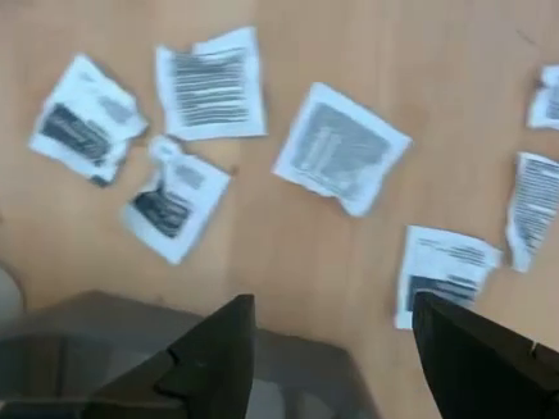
Up/down (gripper camera) from the tool axis to the small white square paper packets: up
the small white square paper packets camera distance: 8.1 inches
TCP lateral offset to the small white square paper packets: 2.0 inches left
